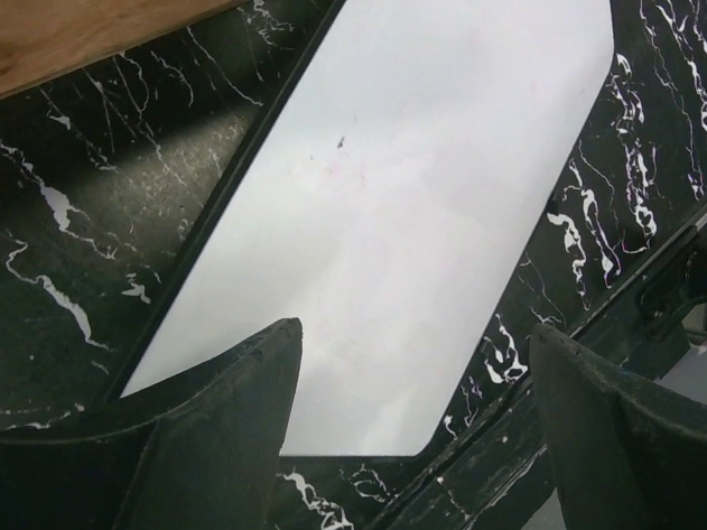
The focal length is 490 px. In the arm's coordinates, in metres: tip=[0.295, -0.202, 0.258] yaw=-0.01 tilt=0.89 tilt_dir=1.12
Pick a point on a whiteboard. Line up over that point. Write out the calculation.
Whiteboard: at (368, 240)
Going straight down, the gripper lands at: (323, 294)
Gap right in the picture ≈ 0.026 m
Gap up in the picture ≈ 0.025 m
Picture right, in the arm's axes = (cos(yaw), sin(yaw)) = (cos(-0.01), sin(-0.01)) = (1.000, -0.010)
Picture up, in the arm's axes = (-sin(yaw), cos(yaw)) = (0.010, 1.000)
Move = gap right × picture right + gap up × picture up = 0.026 × (1.000, -0.010) + 0.025 × (0.010, 1.000) = (0.026, 0.025) m
New position = tip + move = (0.295, -0.202) + (0.026, 0.025) = (0.321, -0.177) m
Length of the move = √(0.026² + 0.025²) = 0.036 m
Lined up already (within 0.02 m)? 0.036 ≥ 0.02, so no
